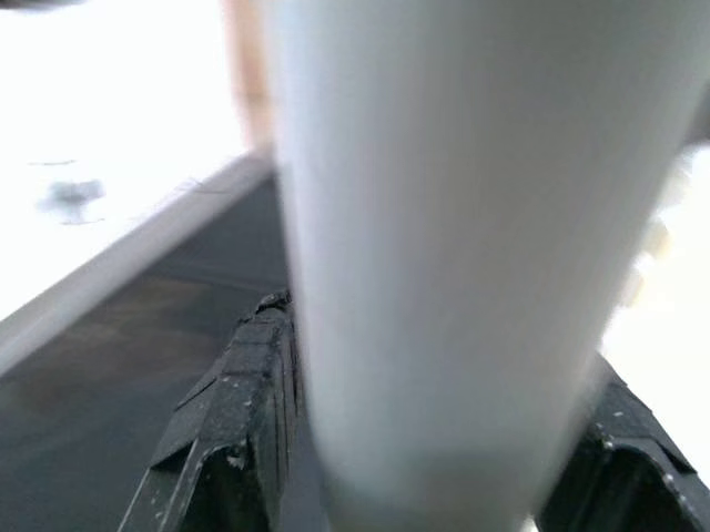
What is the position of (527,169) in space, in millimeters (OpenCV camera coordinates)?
(18, -10, 47)

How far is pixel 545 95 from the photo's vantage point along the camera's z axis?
0.044 meters

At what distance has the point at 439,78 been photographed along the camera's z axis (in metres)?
0.045

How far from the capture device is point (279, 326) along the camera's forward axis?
77mm

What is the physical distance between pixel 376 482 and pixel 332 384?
0.050 ft

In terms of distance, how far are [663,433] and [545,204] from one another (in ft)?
0.129

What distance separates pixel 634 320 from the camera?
1.058 ft

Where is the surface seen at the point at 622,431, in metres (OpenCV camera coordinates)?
(0.036, 0.023, 0.061)

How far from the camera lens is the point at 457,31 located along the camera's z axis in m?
0.043

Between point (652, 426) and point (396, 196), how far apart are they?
49 mm

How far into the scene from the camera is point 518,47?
0.140ft

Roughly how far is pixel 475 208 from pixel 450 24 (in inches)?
0.72

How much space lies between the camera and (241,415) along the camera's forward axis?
6.1cm

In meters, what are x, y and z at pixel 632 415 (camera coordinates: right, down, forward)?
(0.039, 0.022, 0.064)

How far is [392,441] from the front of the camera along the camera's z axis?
5.8 centimetres

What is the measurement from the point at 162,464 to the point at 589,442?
5.7 cm

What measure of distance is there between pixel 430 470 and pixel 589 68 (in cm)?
5.0

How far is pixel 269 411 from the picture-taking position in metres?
0.065
